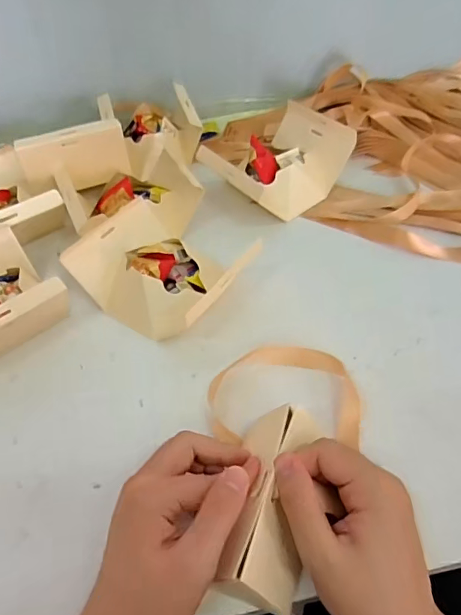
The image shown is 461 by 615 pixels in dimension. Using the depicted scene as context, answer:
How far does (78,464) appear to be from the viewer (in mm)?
405

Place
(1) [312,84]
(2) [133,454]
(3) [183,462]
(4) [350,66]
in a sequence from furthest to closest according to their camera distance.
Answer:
(1) [312,84]
(4) [350,66]
(2) [133,454]
(3) [183,462]

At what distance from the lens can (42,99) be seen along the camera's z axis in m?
0.74

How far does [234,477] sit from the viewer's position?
1.019 feet

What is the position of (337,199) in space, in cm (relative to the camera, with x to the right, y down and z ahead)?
(14.5, -14.6, 63.7)

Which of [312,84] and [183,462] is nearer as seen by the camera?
[183,462]

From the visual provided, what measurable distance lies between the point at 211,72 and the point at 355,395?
0.56 m

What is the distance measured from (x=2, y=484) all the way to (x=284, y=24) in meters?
0.72

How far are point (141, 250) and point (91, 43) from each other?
1.239 feet

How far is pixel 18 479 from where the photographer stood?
0.40 m

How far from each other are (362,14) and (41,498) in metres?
1.60

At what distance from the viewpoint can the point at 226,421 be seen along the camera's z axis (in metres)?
0.42

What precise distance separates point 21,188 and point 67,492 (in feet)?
1.24

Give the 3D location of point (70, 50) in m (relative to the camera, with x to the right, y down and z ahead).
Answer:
(-0.237, -0.381, 0.700)

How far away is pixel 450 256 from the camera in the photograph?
0.55 m

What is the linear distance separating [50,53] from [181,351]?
53.0 centimetres

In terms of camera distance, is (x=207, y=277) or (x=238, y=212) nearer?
(x=207, y=277)

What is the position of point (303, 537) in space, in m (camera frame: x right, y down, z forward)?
(0.045, 0.143, 0.293)

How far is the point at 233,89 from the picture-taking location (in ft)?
2.48

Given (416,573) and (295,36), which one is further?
(295,36)

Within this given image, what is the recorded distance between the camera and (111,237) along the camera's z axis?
533 mm

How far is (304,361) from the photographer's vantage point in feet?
1.46

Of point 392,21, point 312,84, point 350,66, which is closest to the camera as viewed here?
point 350,66
